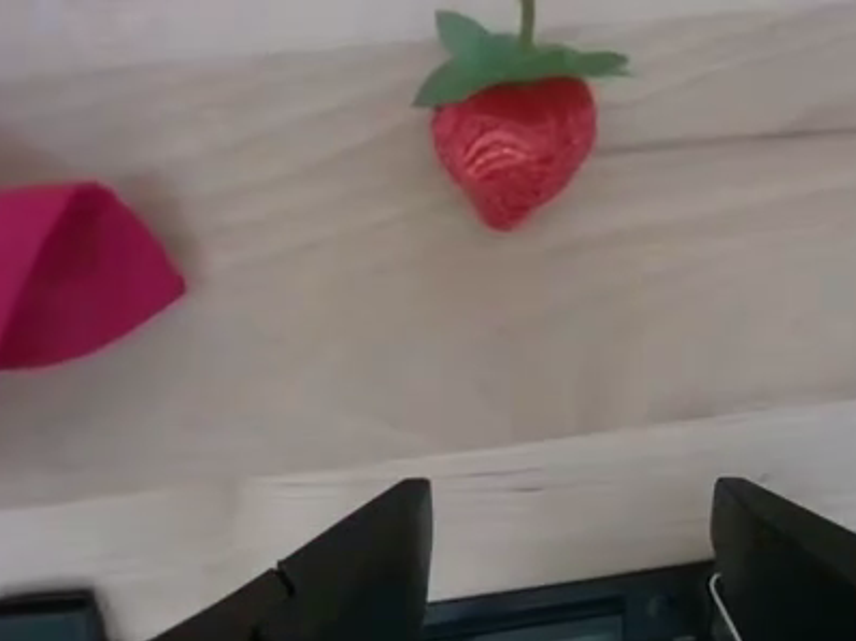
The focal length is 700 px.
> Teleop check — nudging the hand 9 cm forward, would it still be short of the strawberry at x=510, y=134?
no
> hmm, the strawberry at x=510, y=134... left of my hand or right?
Left.
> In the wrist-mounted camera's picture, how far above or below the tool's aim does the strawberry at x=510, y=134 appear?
It's 6 cm up.
